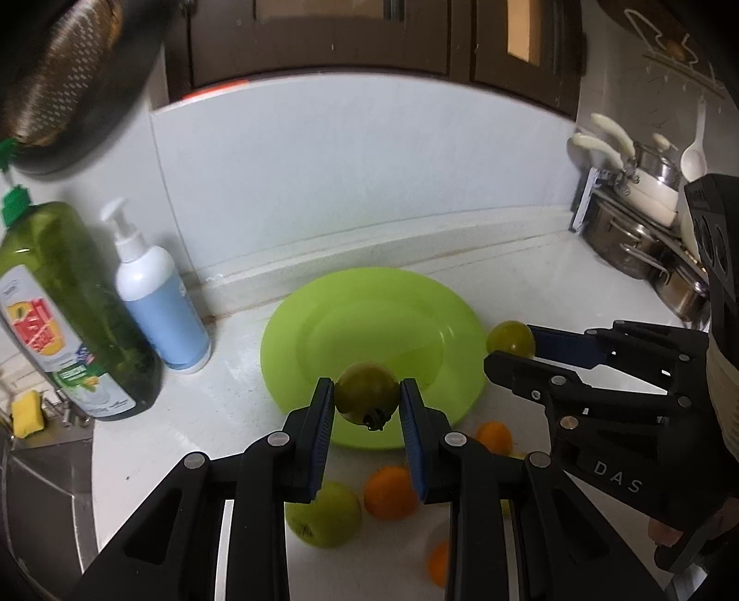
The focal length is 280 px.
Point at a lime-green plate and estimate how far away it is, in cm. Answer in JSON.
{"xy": [324, 324], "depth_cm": 29.9}
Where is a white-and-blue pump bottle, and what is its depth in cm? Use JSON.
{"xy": [157, 305], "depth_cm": 18.9}
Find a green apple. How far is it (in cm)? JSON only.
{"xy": [324, 513], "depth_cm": 13.6}
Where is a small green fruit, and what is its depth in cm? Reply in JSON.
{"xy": [367, 400], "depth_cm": 10.7}
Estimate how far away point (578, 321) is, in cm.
31.0
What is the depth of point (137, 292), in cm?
17.3
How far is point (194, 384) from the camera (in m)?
0.247
